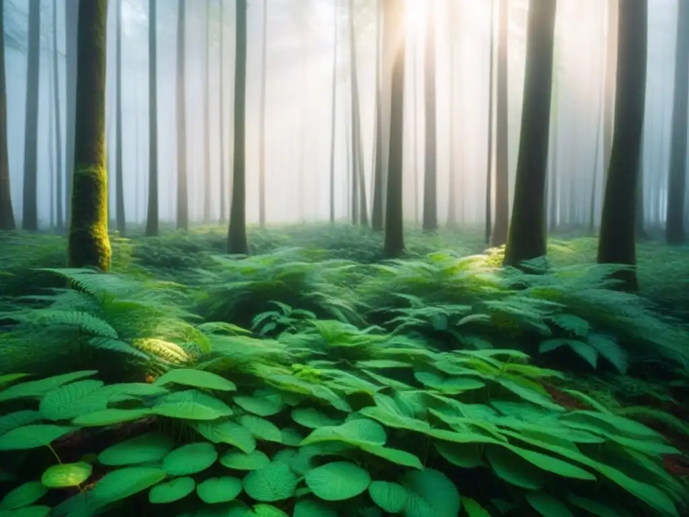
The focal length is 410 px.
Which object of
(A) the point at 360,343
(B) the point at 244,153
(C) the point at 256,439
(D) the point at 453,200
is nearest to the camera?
(C) the point at 256,439

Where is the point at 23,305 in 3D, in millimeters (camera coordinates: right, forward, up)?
(-4450, 5617, -657)

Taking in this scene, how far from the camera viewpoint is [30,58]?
17.8 m

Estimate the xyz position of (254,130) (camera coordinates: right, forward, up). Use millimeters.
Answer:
(-11311, 50688, 16020)

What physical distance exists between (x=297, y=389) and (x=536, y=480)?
1450 millimetres

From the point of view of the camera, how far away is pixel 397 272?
6.67m

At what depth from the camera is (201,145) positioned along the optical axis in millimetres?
54812

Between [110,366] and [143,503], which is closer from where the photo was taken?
[143,503]

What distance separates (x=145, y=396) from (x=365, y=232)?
14794mm

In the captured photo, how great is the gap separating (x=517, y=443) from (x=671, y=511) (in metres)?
0.73

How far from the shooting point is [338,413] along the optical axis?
2719 mm

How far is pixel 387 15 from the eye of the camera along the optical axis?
11.5 meters

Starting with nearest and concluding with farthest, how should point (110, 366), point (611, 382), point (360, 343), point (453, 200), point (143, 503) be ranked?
point (143, 503), point (110, 366), point (360, 343), point (611, 382), point (453, 200)

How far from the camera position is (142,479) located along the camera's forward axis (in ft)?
5.92

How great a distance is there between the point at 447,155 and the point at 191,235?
46815mm

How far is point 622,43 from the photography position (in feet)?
22.7

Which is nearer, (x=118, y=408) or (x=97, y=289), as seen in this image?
(x=118, y=408)

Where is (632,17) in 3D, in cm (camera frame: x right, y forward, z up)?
(486, 685, 407)

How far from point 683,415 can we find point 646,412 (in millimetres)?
1262

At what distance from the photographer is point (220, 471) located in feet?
6.97

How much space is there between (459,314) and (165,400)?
385 cm

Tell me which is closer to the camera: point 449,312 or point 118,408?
point 118,408

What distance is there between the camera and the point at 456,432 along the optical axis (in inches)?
89.9
